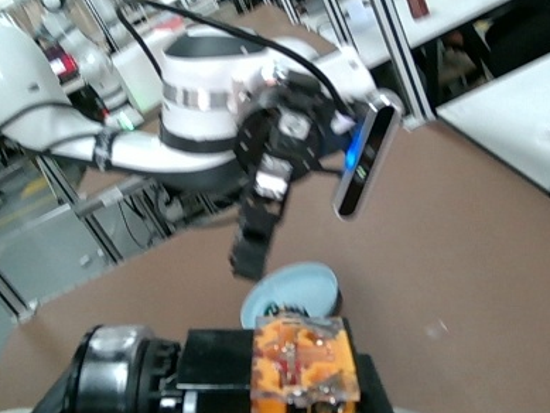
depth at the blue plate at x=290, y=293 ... 99.1cm
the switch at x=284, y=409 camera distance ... 12.2cm
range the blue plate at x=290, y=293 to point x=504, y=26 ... 179.5cm
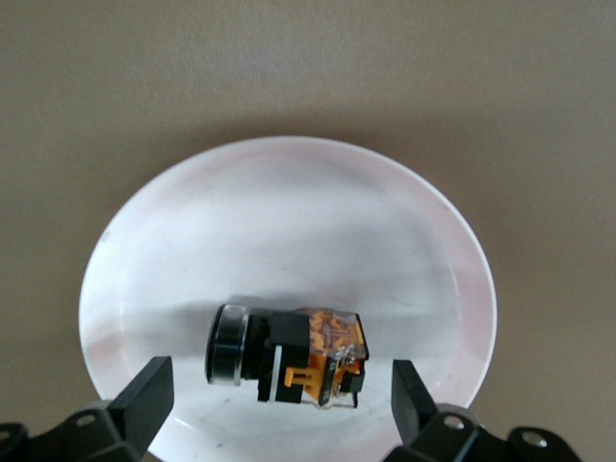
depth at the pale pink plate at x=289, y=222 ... 16.6cm
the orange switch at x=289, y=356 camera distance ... 15.2cm
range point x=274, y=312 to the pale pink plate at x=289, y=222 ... 4.2cm
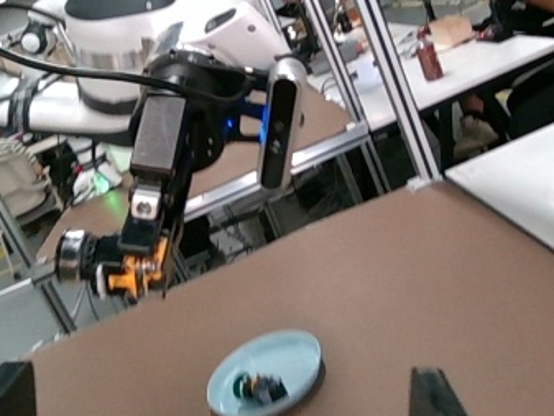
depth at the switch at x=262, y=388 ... 93.0cm
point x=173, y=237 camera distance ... 53.7cm
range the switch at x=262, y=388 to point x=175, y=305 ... 47.9cm
